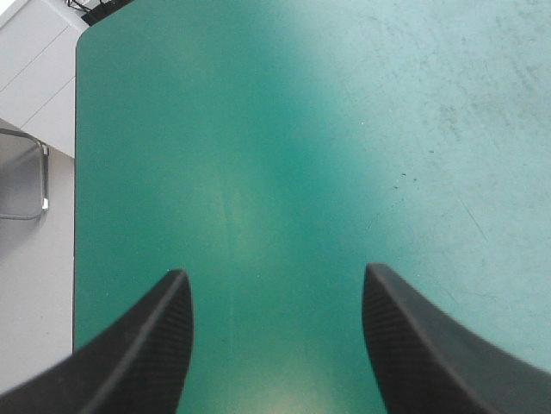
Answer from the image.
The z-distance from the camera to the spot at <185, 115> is 50.3 centimetres.
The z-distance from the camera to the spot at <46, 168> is 208.1 centimetres.
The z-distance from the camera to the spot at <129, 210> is 48.2 centimetres.
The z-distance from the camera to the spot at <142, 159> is 50.4 centimetres.
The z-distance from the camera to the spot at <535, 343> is 28.4 centimetres.
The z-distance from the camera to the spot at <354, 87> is 42.0 centimetres.
